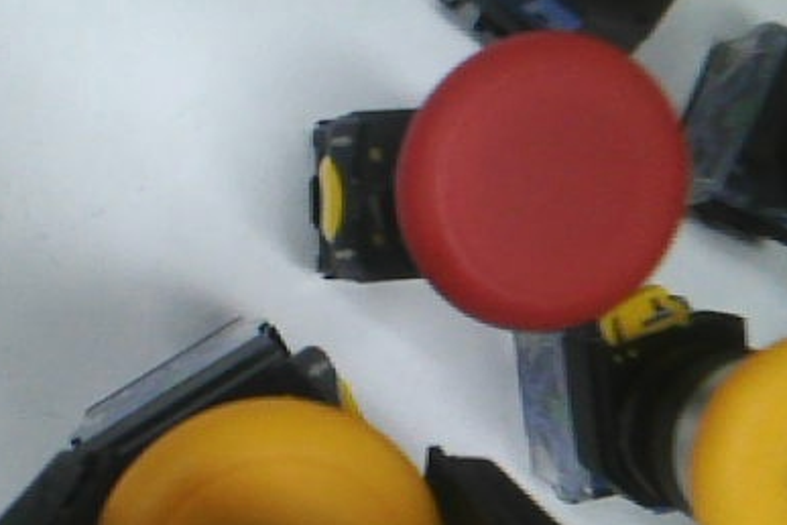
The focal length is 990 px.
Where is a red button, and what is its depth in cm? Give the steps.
Location: (543, 155)
Edge pixels: (436, 288), (649, 75)
Size in the image = √((649 − 436)² + (288 − 75)²) = 301 px
Actual size ≈ 3.8 cm
Depth = focal length × actual size ÷ size in the image = 990 × 3.8 ÷ 301 = 12.5 cm
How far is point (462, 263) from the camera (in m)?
0.127
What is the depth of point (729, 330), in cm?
17.5
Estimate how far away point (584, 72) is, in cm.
12.7
